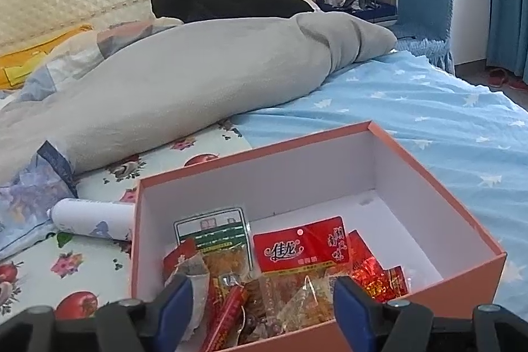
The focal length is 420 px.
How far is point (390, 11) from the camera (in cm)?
191.5
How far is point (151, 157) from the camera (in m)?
0.83
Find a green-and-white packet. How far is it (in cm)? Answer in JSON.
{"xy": [215, 235], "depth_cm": 56.1}
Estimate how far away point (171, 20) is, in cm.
116.1
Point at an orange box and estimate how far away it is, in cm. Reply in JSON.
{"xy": [441, 198], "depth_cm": 42.7}
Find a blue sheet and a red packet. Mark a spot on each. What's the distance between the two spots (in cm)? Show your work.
Blue sheet: at (508, 154), depth: about 63.4 cm
Red packet: at (301, 251), depth: about 43.3 cm
Gap across the image: about 40.8 cm
Depth gap = 63.4 - 43.3 = 20.1 cm
Distance = sqrt(gap across the image^2 + depth gap^2) = sqrt(40.8^2 + 20.1^2) = 45.5 cm
